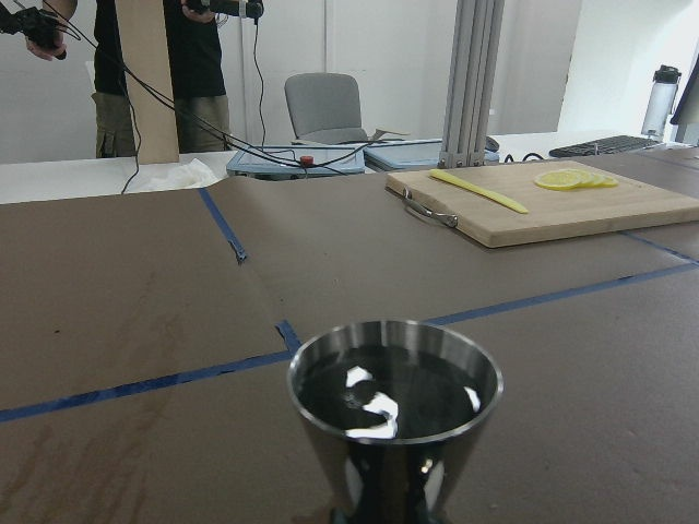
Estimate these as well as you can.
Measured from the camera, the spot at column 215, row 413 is 27.7 cm away.
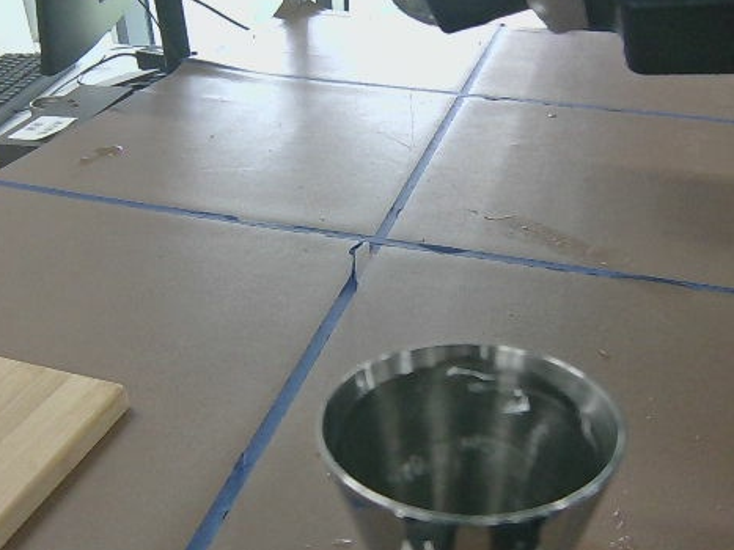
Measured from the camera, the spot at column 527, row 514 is 12.0 cm away.
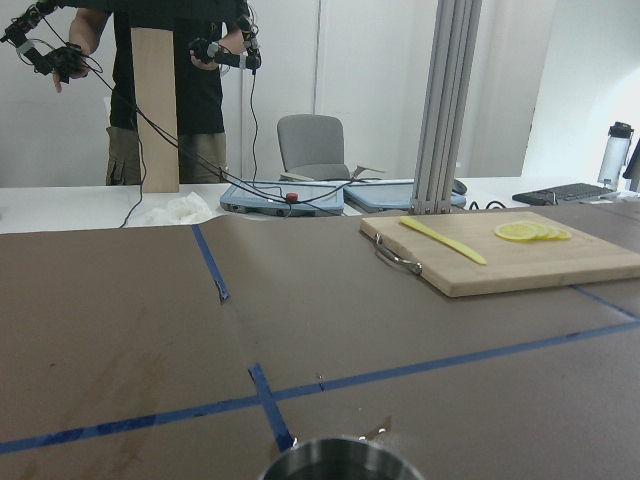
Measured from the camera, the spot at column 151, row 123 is 115.3 cm away.
